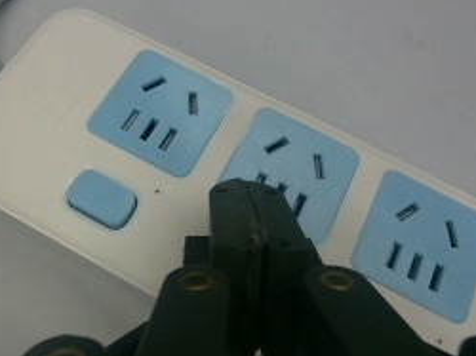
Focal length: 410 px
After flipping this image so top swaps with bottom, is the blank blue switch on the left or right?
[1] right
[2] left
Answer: [2]
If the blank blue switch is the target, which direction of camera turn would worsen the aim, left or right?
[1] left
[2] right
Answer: [2]
